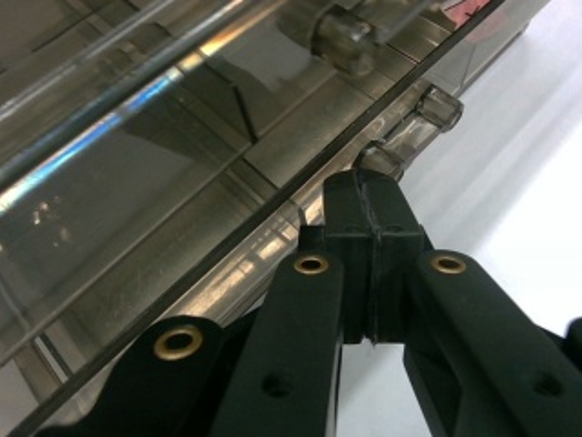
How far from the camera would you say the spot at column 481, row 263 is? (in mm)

Somewhere near 138 mm.

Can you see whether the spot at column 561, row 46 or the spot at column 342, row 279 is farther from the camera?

The spot at column 561, row 46 is farther.

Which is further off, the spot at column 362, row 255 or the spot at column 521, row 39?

The farther one is the spot at column 521, row 39.

